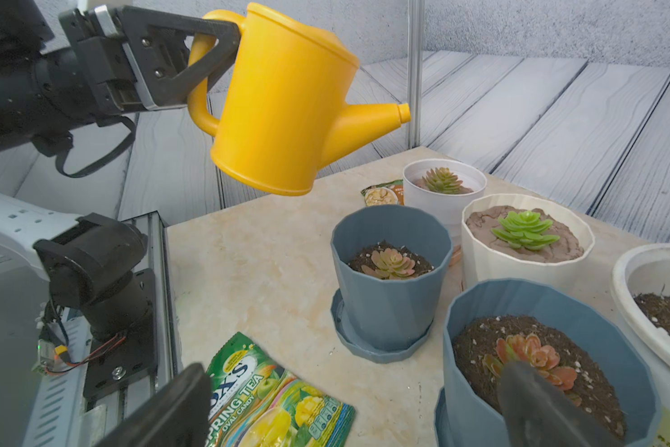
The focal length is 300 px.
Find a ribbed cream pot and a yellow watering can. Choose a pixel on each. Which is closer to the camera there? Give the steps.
Ribbed cream pot: pixel (527, 269), depth ≈ 29.8 cm
Yellow watering can: pixel (288, 102), depth ≈ 22.5 cm
Comparison: 22.5 < 29.8
Closer to the camera: yellow watering can
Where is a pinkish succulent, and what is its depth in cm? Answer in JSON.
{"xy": [388, 265], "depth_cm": 36.1}
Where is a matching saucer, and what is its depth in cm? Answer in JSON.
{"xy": [373, 353], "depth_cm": 34.7}
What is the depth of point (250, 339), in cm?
37.3
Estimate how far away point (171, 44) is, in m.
0.240
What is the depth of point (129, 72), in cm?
23.2
